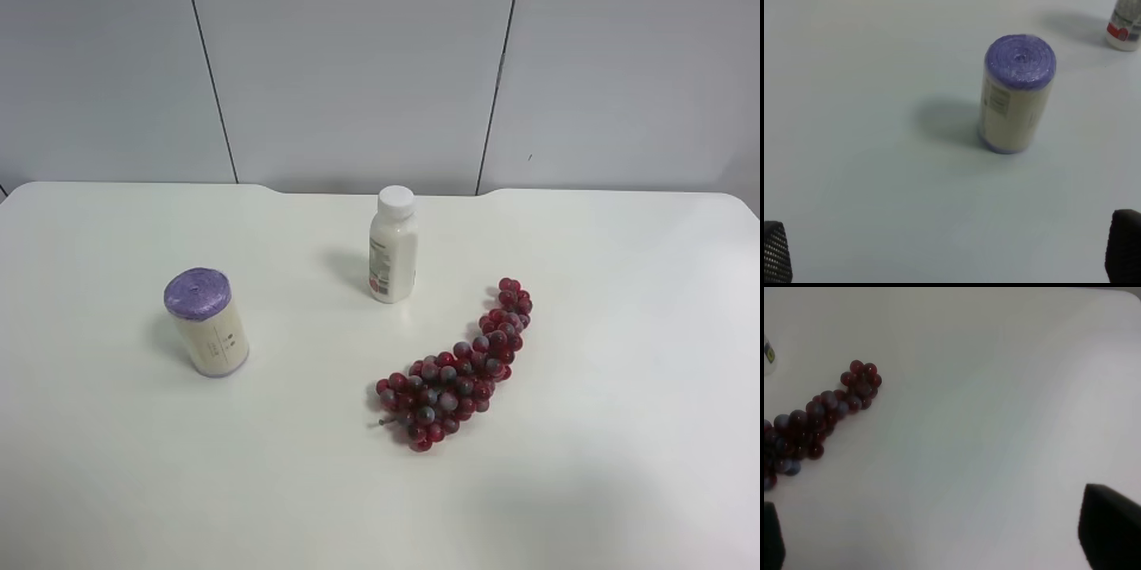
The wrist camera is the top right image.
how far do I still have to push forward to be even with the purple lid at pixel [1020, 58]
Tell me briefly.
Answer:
Estimated 254 mm.
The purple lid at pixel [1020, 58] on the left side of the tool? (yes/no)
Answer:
no
